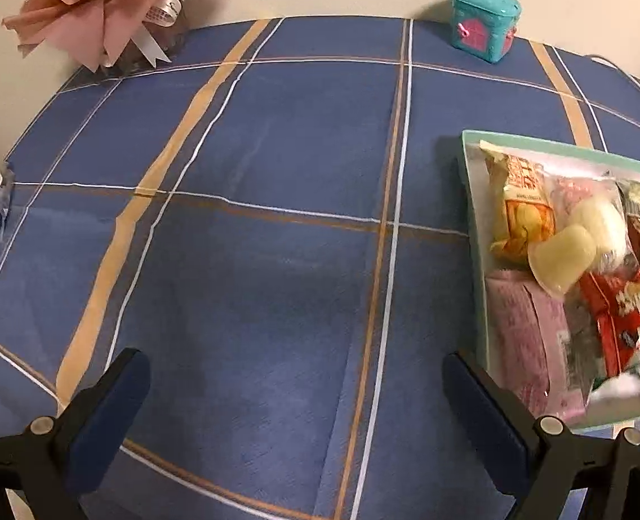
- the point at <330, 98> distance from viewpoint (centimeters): 32.7
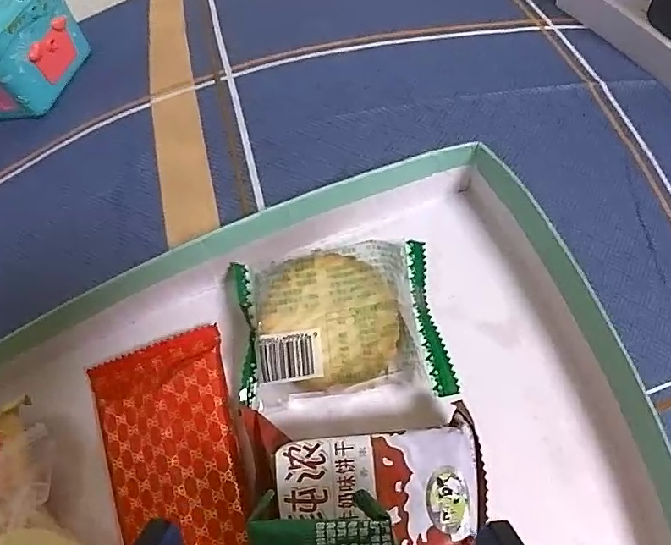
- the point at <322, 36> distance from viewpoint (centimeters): 28.6
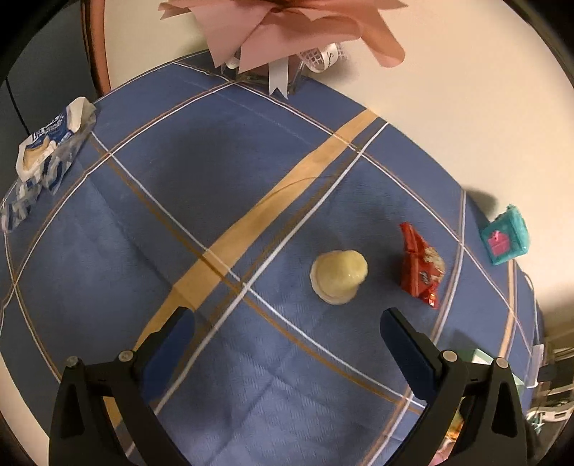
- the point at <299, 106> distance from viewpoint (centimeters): 27.8
